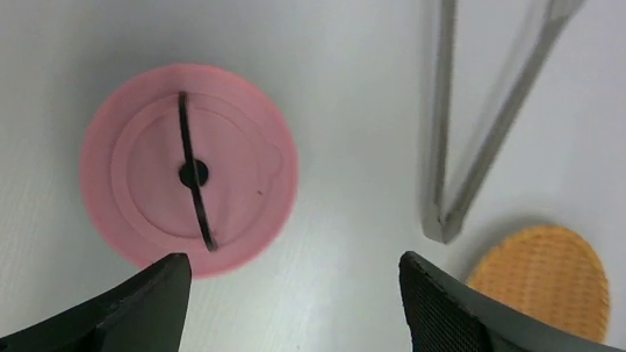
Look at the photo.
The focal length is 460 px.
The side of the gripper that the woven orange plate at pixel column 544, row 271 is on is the right.
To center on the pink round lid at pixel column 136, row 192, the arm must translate left.
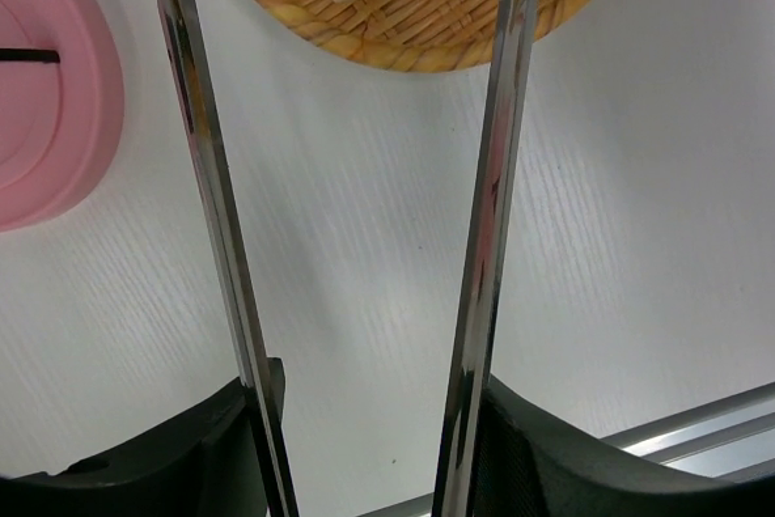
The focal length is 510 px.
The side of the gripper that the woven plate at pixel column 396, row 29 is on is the right.
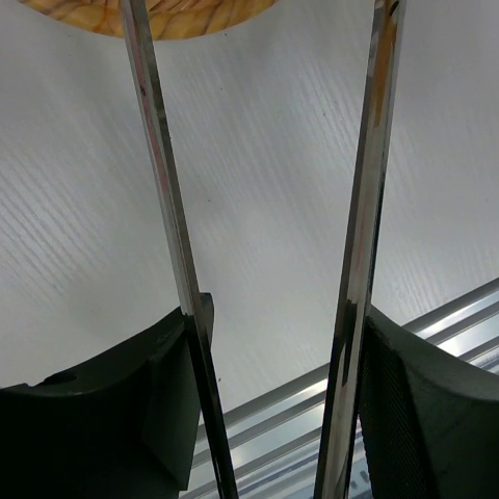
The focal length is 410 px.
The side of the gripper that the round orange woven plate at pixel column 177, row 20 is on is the left.
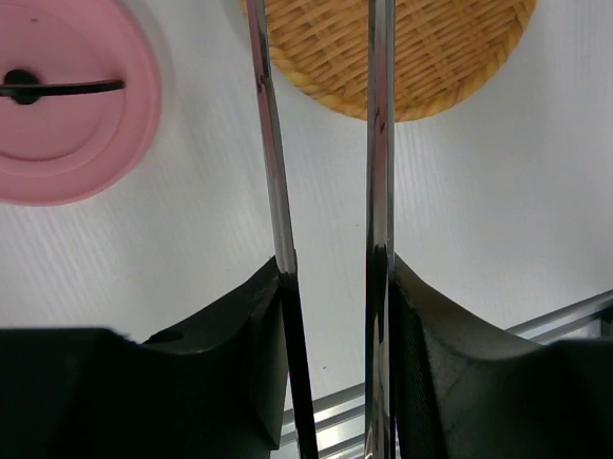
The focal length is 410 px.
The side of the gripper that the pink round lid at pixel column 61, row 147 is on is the left.
